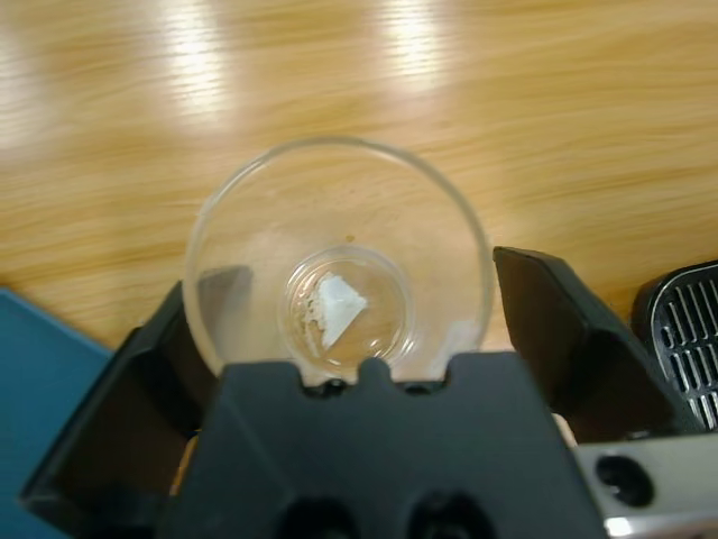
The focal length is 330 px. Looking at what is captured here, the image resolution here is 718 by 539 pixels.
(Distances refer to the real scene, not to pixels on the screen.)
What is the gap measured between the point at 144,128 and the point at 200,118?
0.093ft

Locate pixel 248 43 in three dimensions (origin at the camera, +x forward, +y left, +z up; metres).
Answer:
(0.184, 0.065, 0.137)

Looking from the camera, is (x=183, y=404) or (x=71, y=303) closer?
(x=183, y=404)

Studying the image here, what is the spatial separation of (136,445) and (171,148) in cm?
15.2

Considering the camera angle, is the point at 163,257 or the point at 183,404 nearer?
the point at 183,404

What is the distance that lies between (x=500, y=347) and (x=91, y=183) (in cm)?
21.5

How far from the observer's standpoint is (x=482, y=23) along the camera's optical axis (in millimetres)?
197

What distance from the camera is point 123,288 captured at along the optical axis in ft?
0.500

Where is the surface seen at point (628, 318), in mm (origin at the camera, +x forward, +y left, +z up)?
(165, -131, -14)

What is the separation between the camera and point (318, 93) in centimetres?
18.0

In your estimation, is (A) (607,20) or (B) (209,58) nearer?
(B) (209,58)

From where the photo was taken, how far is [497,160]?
179mm

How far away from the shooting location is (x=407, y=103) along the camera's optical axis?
0.598ft

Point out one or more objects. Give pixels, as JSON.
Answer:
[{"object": "glass cup", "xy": [338, 271]}]

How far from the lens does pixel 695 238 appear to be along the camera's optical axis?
0.177 meters

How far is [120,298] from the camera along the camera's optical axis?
0.497 ft

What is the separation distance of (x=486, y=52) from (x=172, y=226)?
198 mm

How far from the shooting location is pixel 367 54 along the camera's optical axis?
18.7 cm
